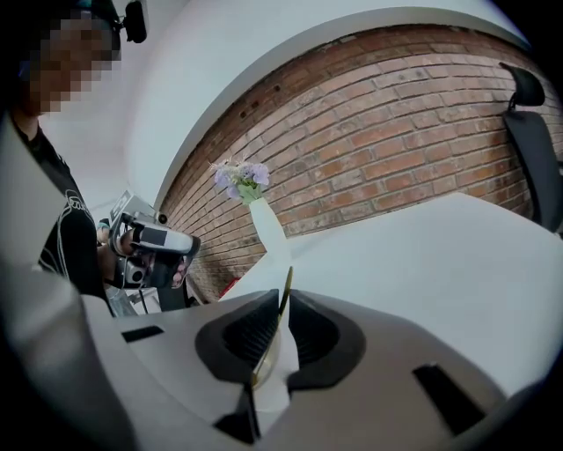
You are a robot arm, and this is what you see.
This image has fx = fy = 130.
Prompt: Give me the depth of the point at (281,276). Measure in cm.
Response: 36.5 cm or so.

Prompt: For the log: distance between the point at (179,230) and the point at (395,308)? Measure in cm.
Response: The distance is about 166.2 cm.

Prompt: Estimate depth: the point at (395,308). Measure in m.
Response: Maybe 0.147 m.

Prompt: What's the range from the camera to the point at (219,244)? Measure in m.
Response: Its depth is about 0.931 m.

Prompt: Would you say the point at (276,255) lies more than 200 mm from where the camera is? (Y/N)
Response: Y

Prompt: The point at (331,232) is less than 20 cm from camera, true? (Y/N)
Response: N

